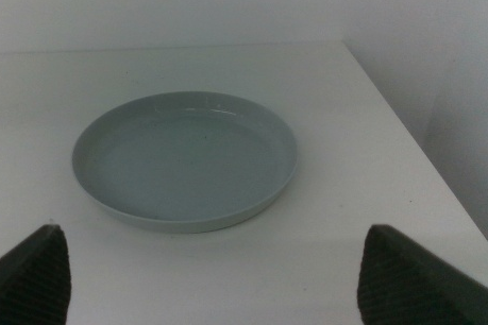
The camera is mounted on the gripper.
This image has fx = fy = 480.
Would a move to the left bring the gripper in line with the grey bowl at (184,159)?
Yes

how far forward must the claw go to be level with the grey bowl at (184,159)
Roughly 0.273m

